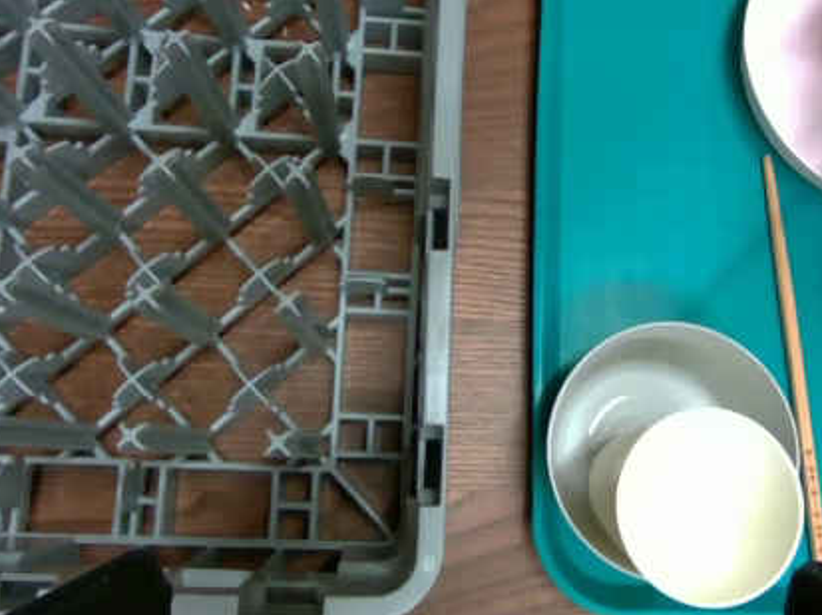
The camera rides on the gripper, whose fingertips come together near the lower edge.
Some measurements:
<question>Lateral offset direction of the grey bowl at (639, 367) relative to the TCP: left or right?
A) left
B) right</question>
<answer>B</answer>
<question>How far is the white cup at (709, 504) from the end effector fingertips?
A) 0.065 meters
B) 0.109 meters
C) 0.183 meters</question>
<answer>C</answer>
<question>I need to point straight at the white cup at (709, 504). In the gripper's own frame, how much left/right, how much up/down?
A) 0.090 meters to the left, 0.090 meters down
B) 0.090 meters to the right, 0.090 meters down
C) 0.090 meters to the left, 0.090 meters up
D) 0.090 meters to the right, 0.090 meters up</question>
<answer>B</answer>
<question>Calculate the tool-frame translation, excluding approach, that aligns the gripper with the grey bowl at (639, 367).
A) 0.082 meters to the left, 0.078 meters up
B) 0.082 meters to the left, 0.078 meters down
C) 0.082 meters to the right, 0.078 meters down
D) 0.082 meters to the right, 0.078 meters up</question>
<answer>C</answer>
